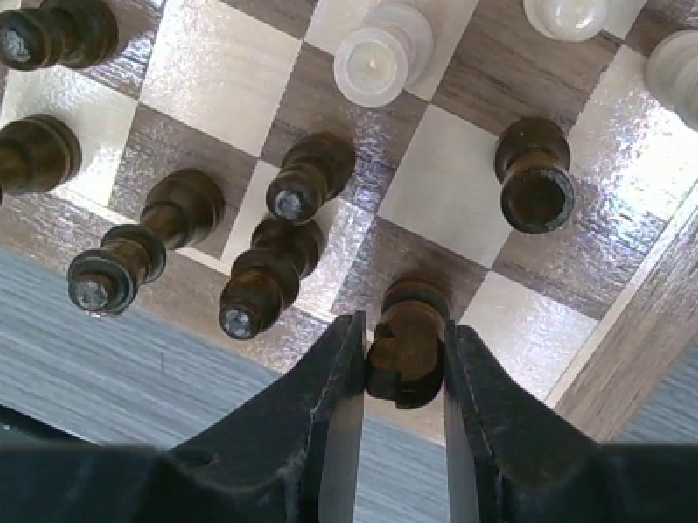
[request] Tell me the distance between the camera and the point at (569, 313). (Unit: inches) Roughly is fine.
[reply] 6 in
[request] What is the direct line distance between the point at (641, 142) and the point at (67, 245)? (Unit: inches) Roughly is fine.
[reply] 6 in
[request] which one closer to camera, the point at (67, 245) or the point at (504, 133)?
[reply] The point at (504, 133)
[request] how far apart the point at (569, 313) and the point at (135, 153)
(Unit: inches) Roughly is fine.
[reply] 4 in
[request] How much distance lies between the point at (210, 105) and the point at (504, 133), point to point? (Unit: inches) Roughly is fine.
[reply] 3 in
[request] please estimate depth for the point at (210, 105)
(Unit: inches) Roughly is fine.
[reply] 6 in
[request] Pick the farther one: the point at (135, 153) or the point at (641, 142).
[reply] The point at (135, 153)
[request] Can you tell how far the point at (485, 179) is from the camera? (Unit: inches) Roughly is fine.
[reply] 6 in
